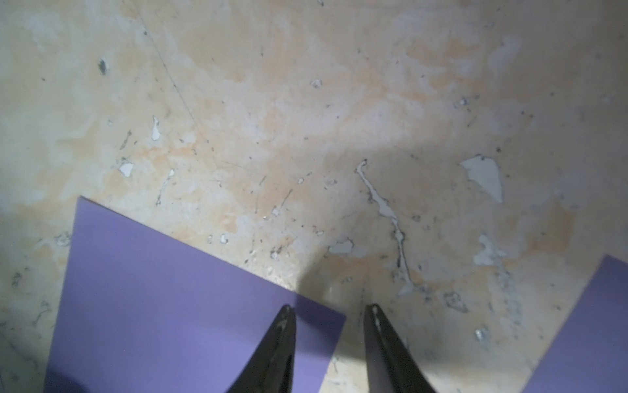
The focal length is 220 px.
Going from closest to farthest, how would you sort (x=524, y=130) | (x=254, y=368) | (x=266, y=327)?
(x=254, y=368)
(x=524, y=130)
(x=266, y=327)

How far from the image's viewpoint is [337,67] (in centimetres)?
9.2

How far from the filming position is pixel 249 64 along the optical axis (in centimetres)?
9.7

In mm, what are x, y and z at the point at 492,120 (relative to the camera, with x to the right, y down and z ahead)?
(66, -26, 86)

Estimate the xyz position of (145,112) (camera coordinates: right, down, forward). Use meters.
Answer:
(-0.086, -0.035, 0.106)

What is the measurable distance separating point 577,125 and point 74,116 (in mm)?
224

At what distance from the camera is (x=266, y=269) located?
10.3 centimetres

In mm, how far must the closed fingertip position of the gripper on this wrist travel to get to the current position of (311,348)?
21

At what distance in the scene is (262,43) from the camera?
9.5 cm

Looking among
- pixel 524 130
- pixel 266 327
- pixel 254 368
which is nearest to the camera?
pixel 254 368

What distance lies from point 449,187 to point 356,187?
0.122 feet

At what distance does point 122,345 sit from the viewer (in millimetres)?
118

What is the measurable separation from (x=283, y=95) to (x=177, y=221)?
0.252 ft

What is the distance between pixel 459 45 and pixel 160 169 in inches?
5.54

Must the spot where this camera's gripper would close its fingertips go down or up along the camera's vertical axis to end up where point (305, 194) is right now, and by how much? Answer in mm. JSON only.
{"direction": "up", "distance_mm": 50}

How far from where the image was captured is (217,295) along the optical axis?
10.8 centimetres

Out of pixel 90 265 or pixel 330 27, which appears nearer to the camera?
pixel 330 27

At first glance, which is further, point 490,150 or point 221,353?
point 221,353

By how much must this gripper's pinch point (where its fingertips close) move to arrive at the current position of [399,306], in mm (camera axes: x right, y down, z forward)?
(32, -4, 1)

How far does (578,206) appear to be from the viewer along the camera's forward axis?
0.084m

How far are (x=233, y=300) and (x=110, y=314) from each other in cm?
7.3

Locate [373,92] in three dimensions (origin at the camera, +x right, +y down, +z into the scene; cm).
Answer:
(2.1, -3.8, 9.1)

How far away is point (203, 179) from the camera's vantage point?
10.4 cm

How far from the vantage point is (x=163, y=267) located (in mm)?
111

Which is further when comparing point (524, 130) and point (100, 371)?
point (100, 371)

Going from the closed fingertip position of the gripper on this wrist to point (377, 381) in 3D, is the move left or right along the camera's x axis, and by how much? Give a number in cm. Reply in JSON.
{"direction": "right", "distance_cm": 1.8}
